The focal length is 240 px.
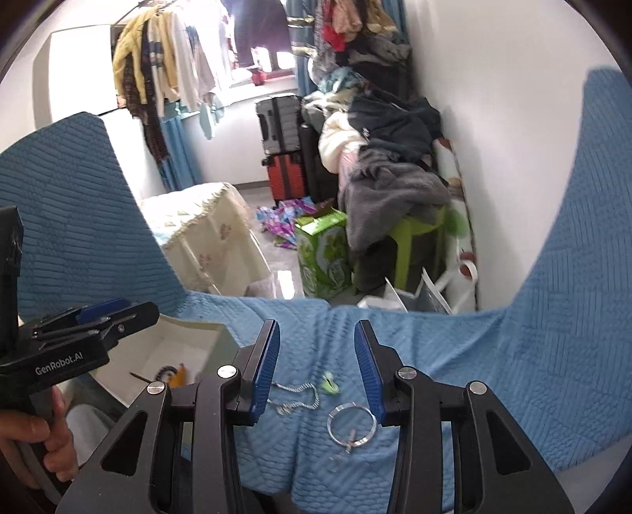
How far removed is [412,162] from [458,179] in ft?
0.674

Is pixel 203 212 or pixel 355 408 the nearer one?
pixel 355 408

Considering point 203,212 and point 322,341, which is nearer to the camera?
point 322,341

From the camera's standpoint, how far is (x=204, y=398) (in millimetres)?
60

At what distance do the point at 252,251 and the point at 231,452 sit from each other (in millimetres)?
894

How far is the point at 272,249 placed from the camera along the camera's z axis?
53.74 inches

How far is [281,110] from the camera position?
4.157 ft

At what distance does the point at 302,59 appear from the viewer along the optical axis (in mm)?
1300

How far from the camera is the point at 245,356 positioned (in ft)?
0.278

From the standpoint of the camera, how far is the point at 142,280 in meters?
0.405

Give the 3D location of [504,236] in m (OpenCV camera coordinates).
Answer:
(0.494, -0.072, 0.486)

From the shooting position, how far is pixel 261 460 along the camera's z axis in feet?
0.786

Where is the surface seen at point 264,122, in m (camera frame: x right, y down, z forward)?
(-0.316, -0.889, 1.316)

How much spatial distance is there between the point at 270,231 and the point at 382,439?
1373 millimetres

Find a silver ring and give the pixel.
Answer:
(352, 425)

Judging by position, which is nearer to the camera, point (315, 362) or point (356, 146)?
point (315, 362)

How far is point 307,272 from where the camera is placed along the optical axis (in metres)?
0.925

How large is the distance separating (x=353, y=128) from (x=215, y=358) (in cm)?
102.7
